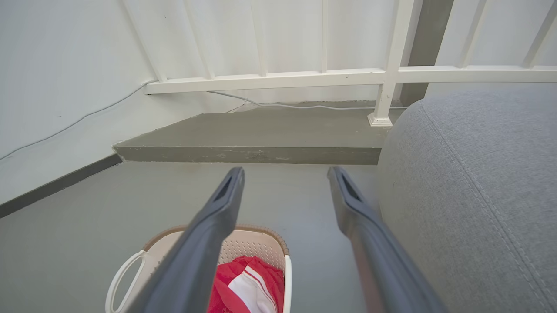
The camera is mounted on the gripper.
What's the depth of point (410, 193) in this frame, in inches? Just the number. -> 12.3
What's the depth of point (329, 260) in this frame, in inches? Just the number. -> 19.0
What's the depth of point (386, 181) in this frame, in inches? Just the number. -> 16.2
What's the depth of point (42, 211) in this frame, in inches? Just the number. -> 27.5
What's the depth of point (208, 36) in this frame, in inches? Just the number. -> 32.6
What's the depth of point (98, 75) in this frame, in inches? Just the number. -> 27.3
